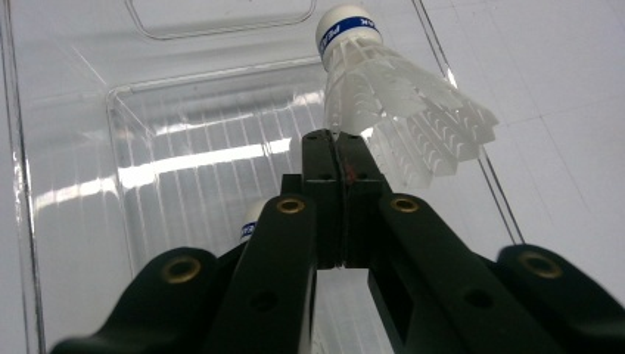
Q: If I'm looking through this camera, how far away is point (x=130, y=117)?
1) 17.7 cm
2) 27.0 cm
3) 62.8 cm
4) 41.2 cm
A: 1
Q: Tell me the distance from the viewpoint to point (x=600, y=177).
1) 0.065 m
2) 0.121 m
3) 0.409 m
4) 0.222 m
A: 4
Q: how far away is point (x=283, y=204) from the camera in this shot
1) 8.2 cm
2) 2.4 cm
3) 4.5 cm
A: 1
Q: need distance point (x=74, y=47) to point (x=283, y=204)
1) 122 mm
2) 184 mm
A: 2
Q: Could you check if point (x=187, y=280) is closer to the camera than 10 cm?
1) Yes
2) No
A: 1
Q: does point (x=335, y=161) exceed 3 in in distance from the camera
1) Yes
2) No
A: 1
